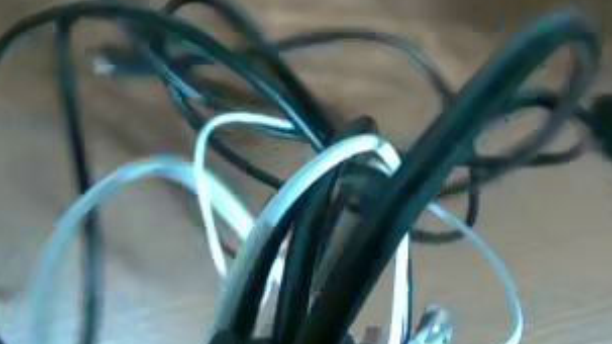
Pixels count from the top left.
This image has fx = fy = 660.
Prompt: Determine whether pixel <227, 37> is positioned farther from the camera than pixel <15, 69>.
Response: Yes

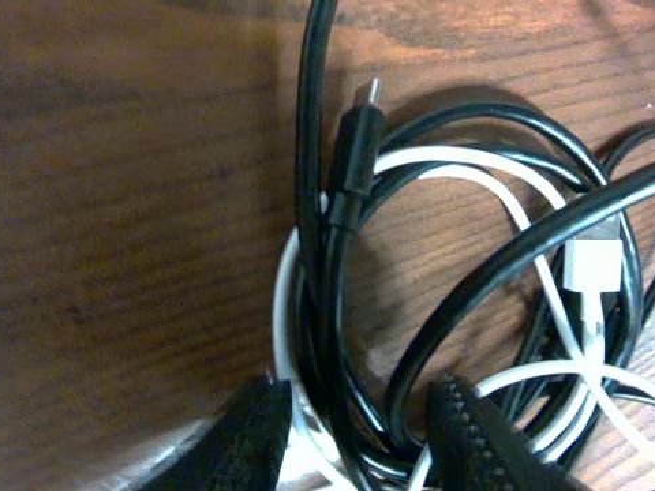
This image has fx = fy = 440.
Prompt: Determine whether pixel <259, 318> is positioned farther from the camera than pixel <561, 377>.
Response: No

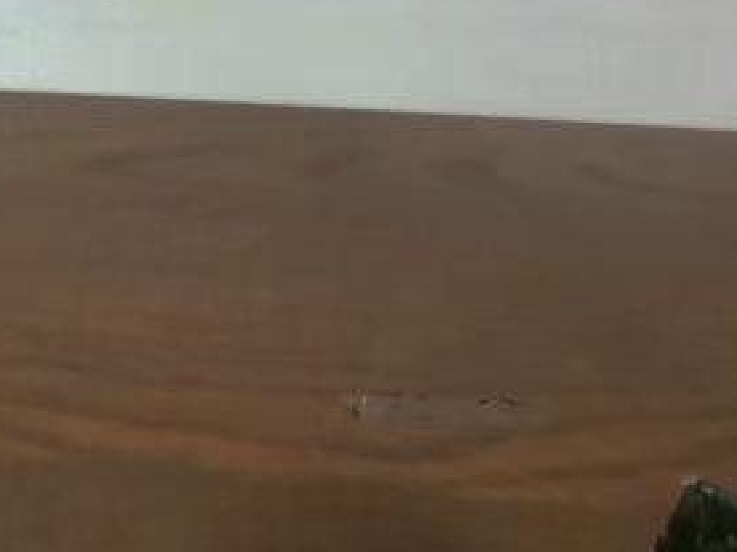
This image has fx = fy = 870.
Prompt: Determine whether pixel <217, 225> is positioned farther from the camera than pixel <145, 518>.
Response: Yes

